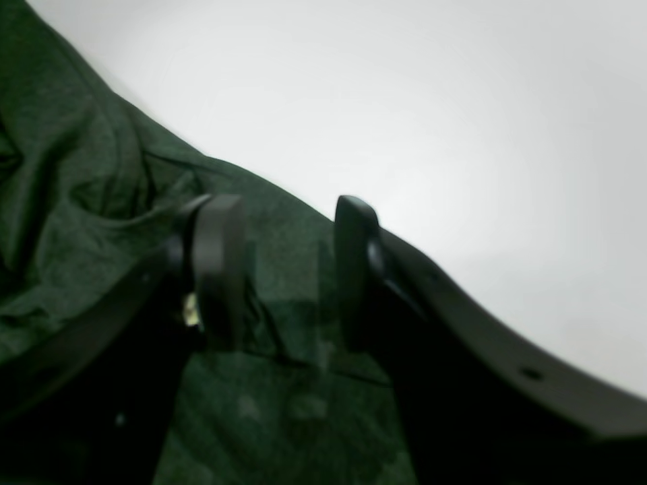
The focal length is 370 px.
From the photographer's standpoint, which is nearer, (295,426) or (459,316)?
(459,316)

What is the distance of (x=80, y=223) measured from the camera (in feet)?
0.558

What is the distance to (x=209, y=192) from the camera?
177mm

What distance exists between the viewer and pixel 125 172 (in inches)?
6.87

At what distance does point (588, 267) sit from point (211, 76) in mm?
205

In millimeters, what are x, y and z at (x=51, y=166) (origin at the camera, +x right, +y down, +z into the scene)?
(-136, -38, 177)

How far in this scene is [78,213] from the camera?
17.0 cm

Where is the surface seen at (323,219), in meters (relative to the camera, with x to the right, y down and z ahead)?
(0.000, -0.011, 0.178)

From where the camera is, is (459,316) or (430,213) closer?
(459,316)

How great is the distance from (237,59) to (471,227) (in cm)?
14.4

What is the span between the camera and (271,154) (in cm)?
18.5

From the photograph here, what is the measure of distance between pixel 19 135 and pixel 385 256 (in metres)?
0.199

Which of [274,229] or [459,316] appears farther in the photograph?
[274,229]

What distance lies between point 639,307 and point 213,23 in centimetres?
24.9

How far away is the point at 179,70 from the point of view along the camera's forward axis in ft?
0.617

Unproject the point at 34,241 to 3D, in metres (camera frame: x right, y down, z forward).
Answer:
(-0.142, 0.000, 0.174)

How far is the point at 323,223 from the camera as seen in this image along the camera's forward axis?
17.8 centimetres

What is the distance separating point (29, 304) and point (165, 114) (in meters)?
0.113

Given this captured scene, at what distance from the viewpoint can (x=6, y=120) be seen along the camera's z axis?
0.180m

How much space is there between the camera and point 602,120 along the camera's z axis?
0.178 meters

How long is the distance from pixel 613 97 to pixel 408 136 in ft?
0.316
